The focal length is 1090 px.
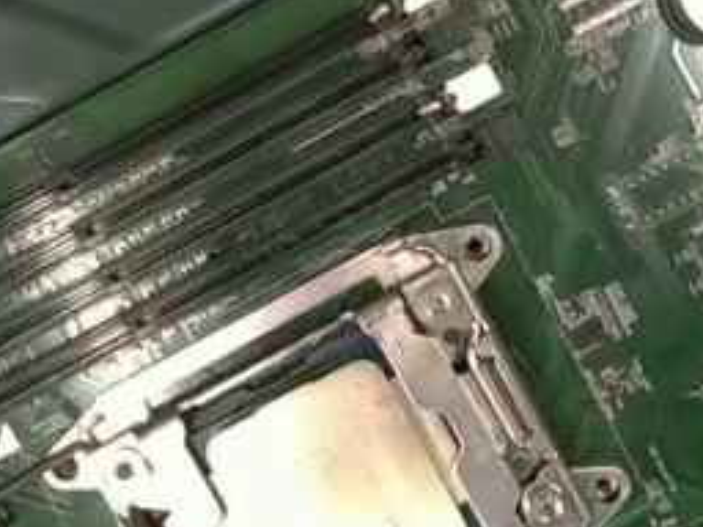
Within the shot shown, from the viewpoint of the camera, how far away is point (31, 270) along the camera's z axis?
0.219m

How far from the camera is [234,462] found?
21.9 cm

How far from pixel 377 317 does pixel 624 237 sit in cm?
5.3

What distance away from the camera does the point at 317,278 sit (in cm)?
22.0

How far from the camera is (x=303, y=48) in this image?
0.212 metres

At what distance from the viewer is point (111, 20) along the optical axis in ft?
0.533

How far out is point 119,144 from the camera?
0.708ft

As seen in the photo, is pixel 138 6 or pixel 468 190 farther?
pixel 468 190

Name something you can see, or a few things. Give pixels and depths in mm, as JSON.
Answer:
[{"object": "cpu", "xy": [317, 467], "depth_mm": 219}, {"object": "socket", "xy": [146, 473], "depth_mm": 221}]

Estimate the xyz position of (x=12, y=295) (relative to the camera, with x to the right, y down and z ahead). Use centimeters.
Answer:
(-6.9, 0.6, 22.0)

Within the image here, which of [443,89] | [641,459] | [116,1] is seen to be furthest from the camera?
[641,459]

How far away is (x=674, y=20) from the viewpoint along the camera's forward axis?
0.215 metres

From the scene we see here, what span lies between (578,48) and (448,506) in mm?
95

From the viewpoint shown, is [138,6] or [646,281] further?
[646,281]

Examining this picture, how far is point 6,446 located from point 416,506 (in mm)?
85

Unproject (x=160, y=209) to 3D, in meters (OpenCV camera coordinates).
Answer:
(-0.038, -0.011, 0.218)

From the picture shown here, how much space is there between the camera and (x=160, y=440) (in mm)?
219

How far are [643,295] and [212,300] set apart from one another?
88mm
